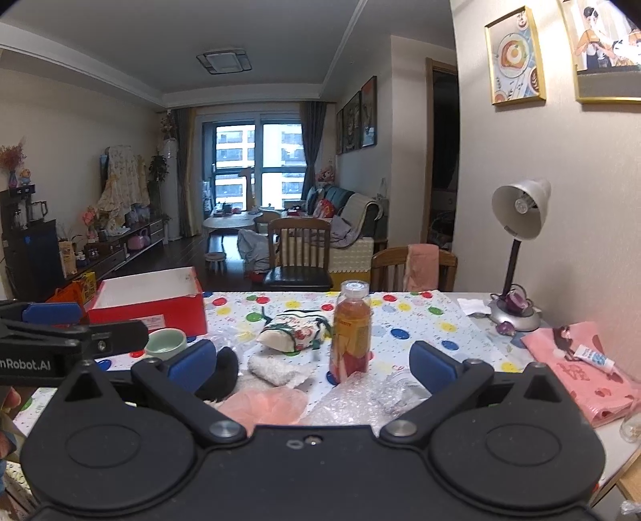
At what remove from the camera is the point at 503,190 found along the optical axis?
55.4 centimetres

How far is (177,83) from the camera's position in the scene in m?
3.360

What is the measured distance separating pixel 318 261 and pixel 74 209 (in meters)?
2.625

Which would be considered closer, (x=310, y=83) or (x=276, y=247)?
(x=276, y=247)

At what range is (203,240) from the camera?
15.200 feet

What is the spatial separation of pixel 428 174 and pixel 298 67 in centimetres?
242.2

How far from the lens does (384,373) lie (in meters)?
0.539

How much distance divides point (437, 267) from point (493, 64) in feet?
3.080

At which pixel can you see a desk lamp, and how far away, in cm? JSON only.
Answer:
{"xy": [513, 261], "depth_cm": 71.6}

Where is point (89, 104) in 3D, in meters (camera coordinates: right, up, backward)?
(-2.565, 1.928, -2.258)

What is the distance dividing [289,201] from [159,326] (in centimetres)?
445.4

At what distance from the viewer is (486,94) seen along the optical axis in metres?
0.910

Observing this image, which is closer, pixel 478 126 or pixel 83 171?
pixel 478 126

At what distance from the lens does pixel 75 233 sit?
2.387 m

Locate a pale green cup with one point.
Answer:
(166, 344)

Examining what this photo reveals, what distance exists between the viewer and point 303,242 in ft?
7.019

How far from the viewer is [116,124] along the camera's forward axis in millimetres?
2934

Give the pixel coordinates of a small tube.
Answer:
[593, 356]

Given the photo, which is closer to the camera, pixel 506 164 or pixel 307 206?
pixel 506 164

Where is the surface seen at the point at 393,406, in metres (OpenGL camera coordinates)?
(0.119, -0.198, -0.410)
